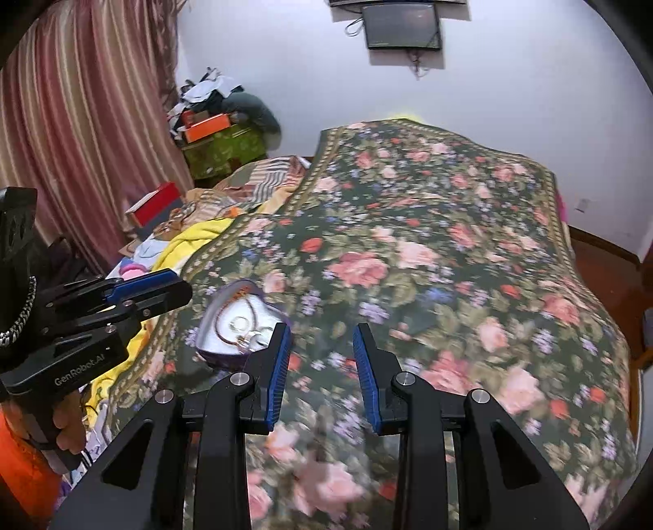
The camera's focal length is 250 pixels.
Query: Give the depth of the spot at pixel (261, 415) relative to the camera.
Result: That's 0.066 m.
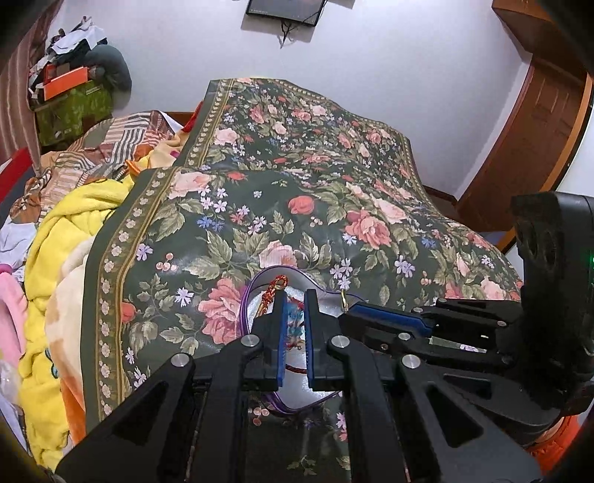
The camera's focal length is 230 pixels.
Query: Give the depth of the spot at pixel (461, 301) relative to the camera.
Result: That's 0.132 m.
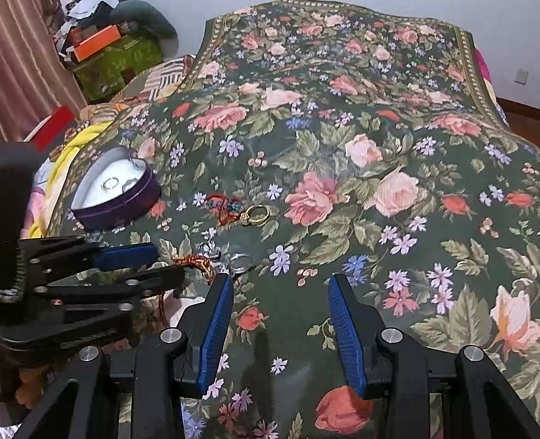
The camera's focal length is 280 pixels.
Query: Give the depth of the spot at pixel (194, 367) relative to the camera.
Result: That's 0.069 m.
